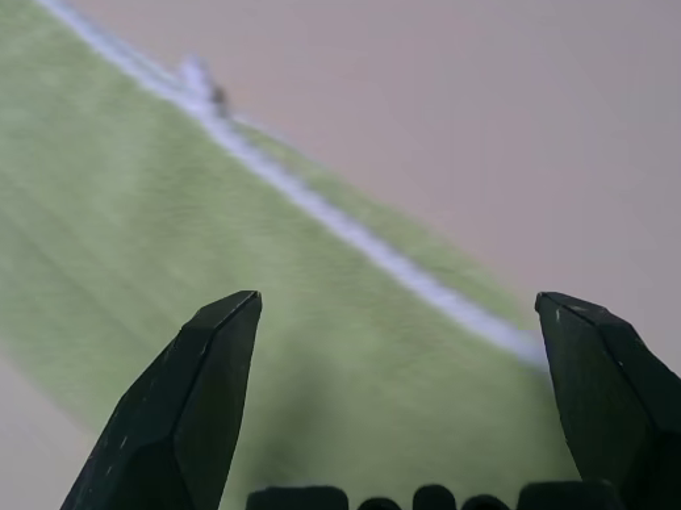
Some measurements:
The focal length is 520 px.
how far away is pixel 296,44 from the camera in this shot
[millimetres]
roughly 254 mm

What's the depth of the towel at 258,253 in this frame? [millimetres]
roughly 187 mm

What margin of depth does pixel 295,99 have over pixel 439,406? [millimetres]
roughly 66 mm

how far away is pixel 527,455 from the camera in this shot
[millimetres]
roughly 160 mm

